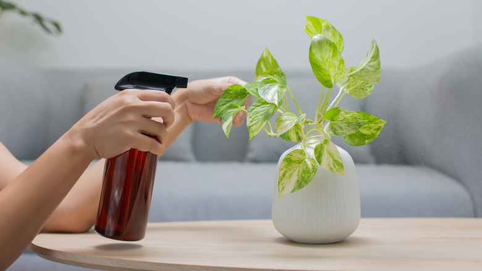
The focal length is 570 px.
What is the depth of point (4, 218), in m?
0.698
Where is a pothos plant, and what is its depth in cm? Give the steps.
Position in the image: (296, 119)
Opposite edges: (250, 138), (377, 49)
Apparent size = √((377 - 250)² + (138 - 49)²) = 155 px
Actual size ≈ 20.4 cm
Distance from the camera = focal length × actual size / apparent size = 570 × 20.4 / 155 = 75.0 cm
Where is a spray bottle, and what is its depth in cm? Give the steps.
Position in the image: (131, 173)
Opposite edges: (115, 239), (154, 73)
Apparent size = √((154 - 115)² + (239 - 73)²) = 171 px
Actual size ≈ 21.6 cm
Distance from the camera = focal length × actual size / apparent size = 570 × 21.6 / 171 = 72.0 cm
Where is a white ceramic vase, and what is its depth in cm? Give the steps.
Position in the image: (319, 205)
Opposite edges: (280, 232), (356, 179)
Apparent size = √((356 - 280)² + (232 - 179)²) = 93 px
Actual size ≈ 12.7 cm
Distance from the camera = focal length × actual size / apparent size = 570 × 12.7 / 93 = 77.8 cm
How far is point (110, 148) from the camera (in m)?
0.697
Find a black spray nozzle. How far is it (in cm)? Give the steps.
Position in the image: (151, 81)
Opposite edges: (117, 81), (186, 82)
Apparent size = √((186 - 117)² + (82 - 81)²) = 69 px
Actual size ≈ 8.9 cm
Distance from the camera = focal length × actual size / apparent size = 570 × 8.9 / 69 = 73.5 cm
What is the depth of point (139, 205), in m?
0.720
